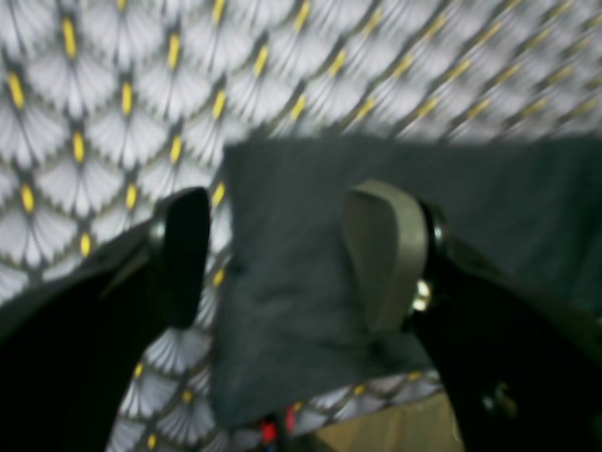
i need the depth for the spot at (258, 328)
Use millimeters. Number only.
166
Looking at this photo, is the spot at (377, 97) or the spot at (161, 41) farther from where the picture was taken?
spot at (377, 97)
What's the camera's distance to the spot at (314, 42), in millimeters? Number only.
164
How far is the spot at (246, 209) from where the picture was taken, in millimeters? Number only.
163
